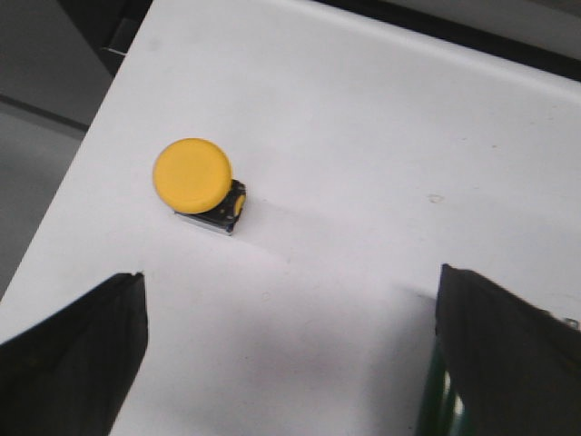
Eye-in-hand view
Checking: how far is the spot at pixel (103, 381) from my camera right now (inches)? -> 3.6
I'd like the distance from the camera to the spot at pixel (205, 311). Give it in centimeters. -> 26.8
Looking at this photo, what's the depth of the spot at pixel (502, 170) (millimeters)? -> 293
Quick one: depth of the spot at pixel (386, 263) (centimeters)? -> 27.7
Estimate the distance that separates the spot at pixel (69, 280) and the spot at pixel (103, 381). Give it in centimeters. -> 20.3
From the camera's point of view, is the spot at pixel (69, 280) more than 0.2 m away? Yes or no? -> yes
